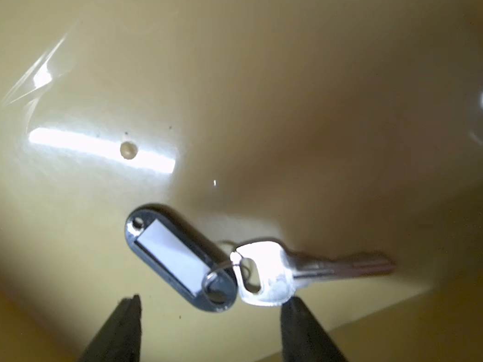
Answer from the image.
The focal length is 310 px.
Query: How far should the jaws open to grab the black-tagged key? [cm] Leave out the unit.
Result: 2.3
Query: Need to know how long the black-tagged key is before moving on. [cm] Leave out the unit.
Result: 5.0
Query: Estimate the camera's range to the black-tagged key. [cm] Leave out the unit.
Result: 11.4
